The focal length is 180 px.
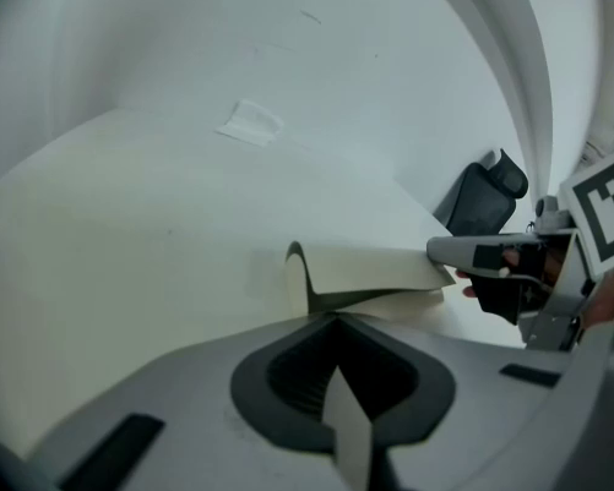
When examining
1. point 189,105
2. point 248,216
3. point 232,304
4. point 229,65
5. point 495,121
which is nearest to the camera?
point 232,304

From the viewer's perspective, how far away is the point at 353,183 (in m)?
0.38

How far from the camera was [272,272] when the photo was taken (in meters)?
0.15

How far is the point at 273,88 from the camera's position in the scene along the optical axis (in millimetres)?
316

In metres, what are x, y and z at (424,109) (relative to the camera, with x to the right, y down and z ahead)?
(0.347, -0.415, 0.398)

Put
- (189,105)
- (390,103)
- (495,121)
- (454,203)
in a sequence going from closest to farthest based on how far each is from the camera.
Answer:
(189,105)
(390,103)
(495,121)
(454,203)

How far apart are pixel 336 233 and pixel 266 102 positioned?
1.110 feet

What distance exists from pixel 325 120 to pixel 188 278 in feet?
1.45

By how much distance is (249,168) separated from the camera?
0.26 m

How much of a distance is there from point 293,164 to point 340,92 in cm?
22.8

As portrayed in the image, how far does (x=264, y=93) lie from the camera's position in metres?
0.32

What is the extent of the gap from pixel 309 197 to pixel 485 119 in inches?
34.44

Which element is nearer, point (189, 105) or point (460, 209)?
point (189, 105)

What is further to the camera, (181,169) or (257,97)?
(257,97)

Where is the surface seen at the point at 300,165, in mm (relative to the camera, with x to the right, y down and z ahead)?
(-15, -153, 338)

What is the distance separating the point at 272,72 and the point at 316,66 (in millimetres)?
97

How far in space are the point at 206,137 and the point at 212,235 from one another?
0.24 meters

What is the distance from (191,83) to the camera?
269 mm

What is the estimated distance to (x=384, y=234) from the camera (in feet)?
0.89

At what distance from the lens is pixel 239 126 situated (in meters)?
0.36

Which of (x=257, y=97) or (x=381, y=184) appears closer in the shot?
(x=257, y=97)

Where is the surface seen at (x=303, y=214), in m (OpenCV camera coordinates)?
(-0.005, -0.038, 0.232)

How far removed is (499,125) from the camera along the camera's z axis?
1.526ft
